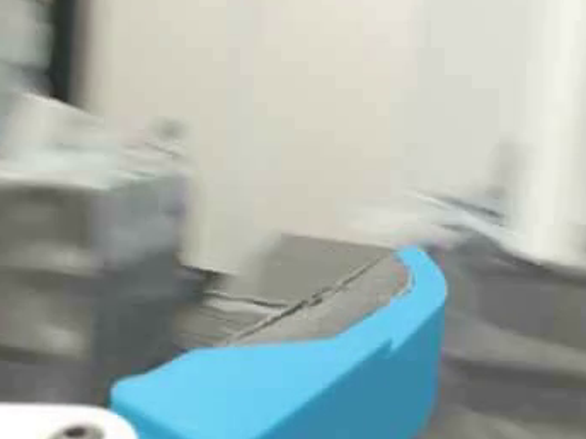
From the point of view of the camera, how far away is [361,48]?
3.479 feet

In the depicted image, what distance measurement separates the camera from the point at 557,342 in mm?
271

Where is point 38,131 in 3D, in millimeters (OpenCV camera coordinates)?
(-127, -44, 373)

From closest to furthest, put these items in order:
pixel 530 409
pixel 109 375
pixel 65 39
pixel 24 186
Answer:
1. pixel 530 409
2. pixel 24 186
3. pixel 109 375
4. pixel 65 39

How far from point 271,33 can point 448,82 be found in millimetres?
645

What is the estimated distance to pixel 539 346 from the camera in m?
0.27

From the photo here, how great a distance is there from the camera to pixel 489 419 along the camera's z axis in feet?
0.92

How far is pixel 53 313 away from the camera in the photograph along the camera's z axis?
1.088 feet

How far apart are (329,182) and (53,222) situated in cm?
80.3

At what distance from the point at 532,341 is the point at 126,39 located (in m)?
1.02

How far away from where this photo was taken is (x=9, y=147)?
0.35 m

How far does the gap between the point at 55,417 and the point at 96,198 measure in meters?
0.26

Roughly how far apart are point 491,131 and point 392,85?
658 millimetres

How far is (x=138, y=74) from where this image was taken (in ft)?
3.87

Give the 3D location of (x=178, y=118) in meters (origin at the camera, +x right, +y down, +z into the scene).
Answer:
(-0.182, -0.161, 1.170)

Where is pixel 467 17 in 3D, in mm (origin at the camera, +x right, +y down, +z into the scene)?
(113, -131, 469)

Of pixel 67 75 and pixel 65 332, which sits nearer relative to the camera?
pixel 65 332

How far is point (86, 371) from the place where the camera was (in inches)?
13.30

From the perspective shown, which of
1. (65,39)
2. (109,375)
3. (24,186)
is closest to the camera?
(24,186)

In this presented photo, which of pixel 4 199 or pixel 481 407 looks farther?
pixel 4 199

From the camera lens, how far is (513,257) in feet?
0.87

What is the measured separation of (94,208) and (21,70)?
3.38 inches

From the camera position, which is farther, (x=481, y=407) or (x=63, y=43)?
(x=63, y=43)
